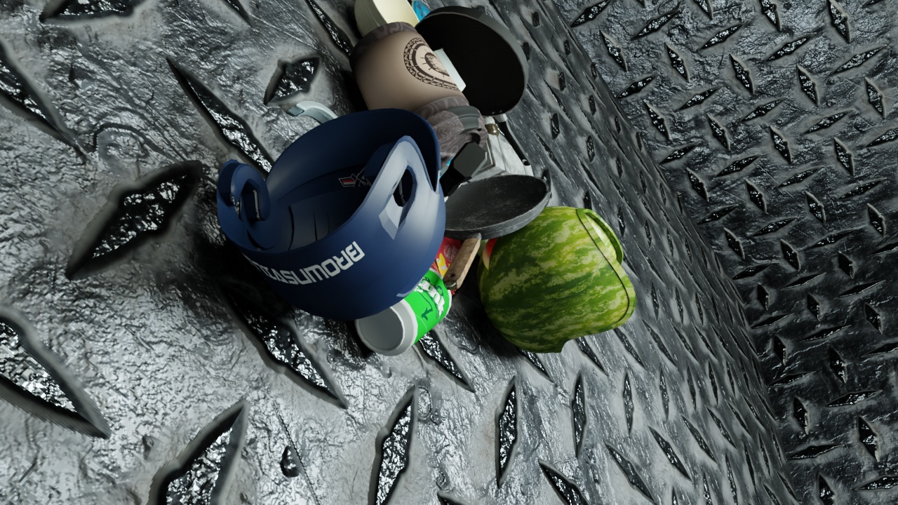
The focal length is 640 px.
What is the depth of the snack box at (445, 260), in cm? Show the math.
Edge pixels: (457, 240), (440, 277)
True size ≈ 6.9 cm
Apparent size = √((457 − 440)² + (277 − 240)²) = 41 px
Depth = focal length × true size / apparent size = 640 × 6.9 / 41 = 107.7 cm
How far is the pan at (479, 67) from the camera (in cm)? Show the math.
Edge pixels: (441, 7), (514, 107)
True size ≈ 22.8 cm
Apparent size = √((514 − 441)² + (107 − 7)²) = 124 px
Depth = focal length × true size / apparent size = 640 × 22.8 / 124 = 117.7 cm
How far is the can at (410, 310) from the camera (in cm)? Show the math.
Edge pixels: (366, 346), (449, 290)
True size ≈ 13.4 cm
Apparent size = √((449 − 366)² + (346 − 290)²) = 100 px
Depth = focal length × true size / apparent size = 640 × 13.4 / 100 = 85.8 cm
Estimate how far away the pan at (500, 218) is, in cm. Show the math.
Edge pixels: (443, 281), (548, 184)
True size ≈ 22.0 cm
Apparent size = √((548 − 443)² + (281 − 184)²) = 143 px
Depth = focal length × true size / apparent size = 640 × 22.0 / 143 = 98.5 cm
